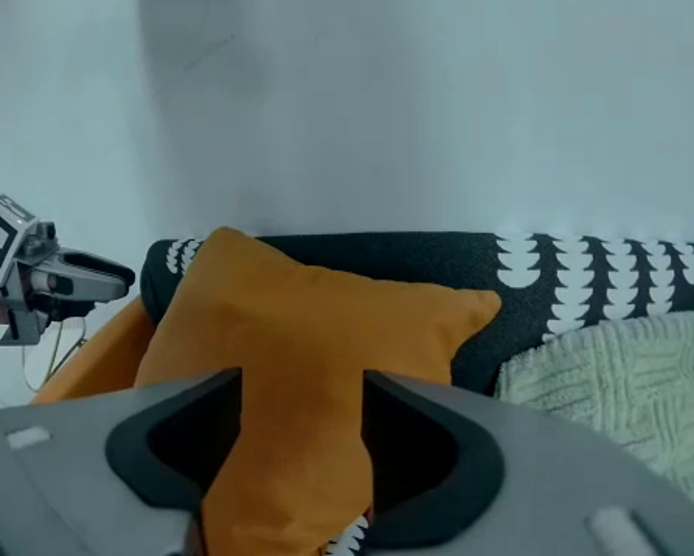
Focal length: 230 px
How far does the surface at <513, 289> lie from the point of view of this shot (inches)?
11.2

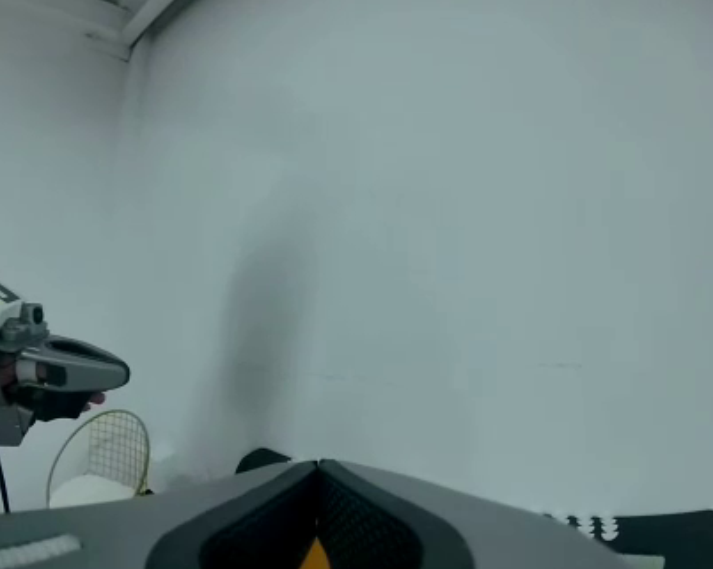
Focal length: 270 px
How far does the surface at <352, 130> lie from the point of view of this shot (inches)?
30.3

